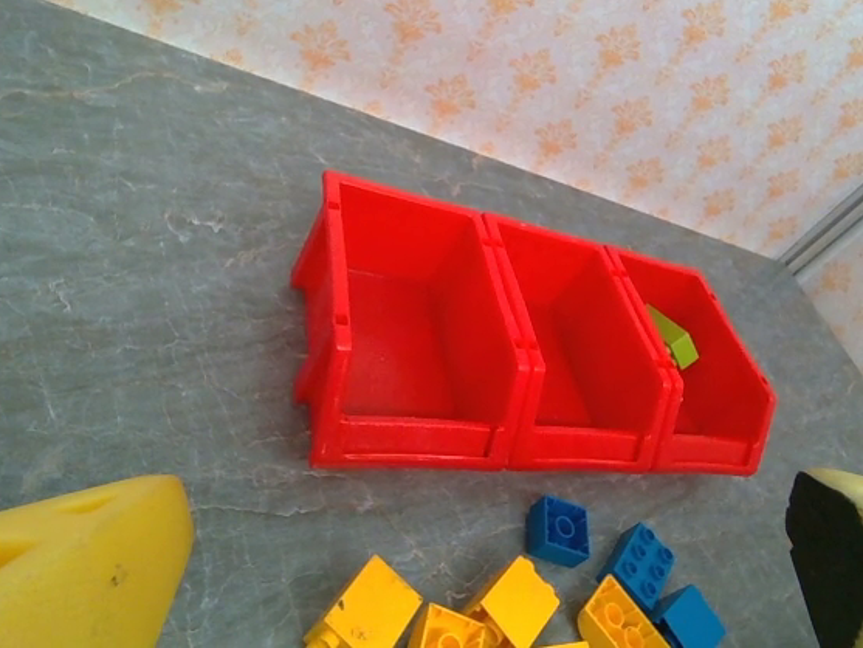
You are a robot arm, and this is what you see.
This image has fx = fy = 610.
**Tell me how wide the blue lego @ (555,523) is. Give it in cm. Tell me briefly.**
Width-wise, the blue lego @ (555,523) comes in at 3.9cm.

